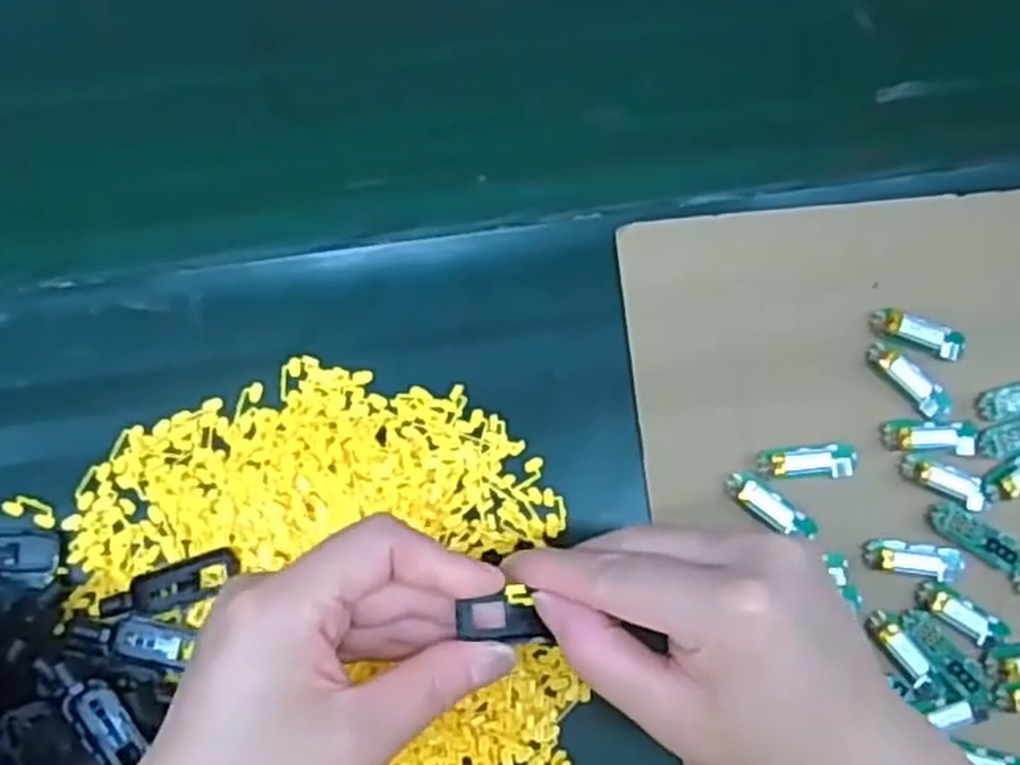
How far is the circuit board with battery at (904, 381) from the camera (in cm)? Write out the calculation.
Opposite edges: (874, 344), (947, 417)
True size ≈ 4.5 cm
Apparent size = √((947 - 874)² + (417 - 344)²) = 103 px
Focal length ≈ 880 px
Depth = focal length × true size / apparent size = 880 × 4.5 / 103 = 38.4 cm
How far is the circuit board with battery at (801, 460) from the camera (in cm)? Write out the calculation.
Opposite edges: (758, 461), (857, 460)
True size ≈ 4.3 cm
Apparent size = √((857 - 758)² + (461 - 460)²) = 99 px
Depth = focal length × true size / apparent size = 880 × 4.3 / 99 = 38.2 cm
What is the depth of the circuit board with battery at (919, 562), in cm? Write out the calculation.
Opposite edges: (863, 551), (964, 567)
True size ≈ 4.4 cm
Apparent size = √((964 - 863)² + (567 - 551)²) = 102 px
Depth = focal length × true size / apparent size = 880 × 4.4 / 102 = 38.0 cm
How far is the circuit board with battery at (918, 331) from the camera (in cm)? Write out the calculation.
Opposite edges: (872, 314), (964, 351)
True size ≈ 4.4 cm
Apparent size = √((964 - 872)² + (351 - 314)²) = 99 px
Depth = focal length × true size / apparent size = 880 × 4.4 / 99 = 39.1 cm
